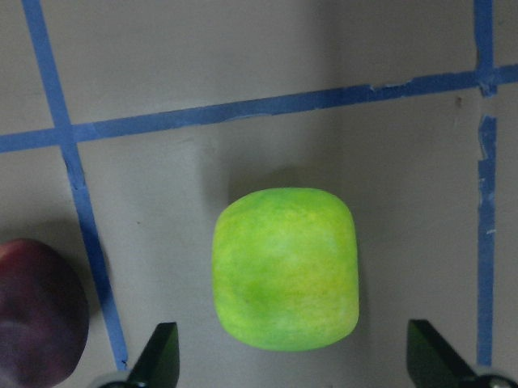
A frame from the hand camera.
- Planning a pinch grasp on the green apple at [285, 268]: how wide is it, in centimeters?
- About 6.7 cm
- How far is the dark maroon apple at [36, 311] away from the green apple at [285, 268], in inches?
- About 5.1 in
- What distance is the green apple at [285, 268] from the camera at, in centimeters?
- About 15.8 cm
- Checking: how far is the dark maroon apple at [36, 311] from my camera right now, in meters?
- About 0.189 m
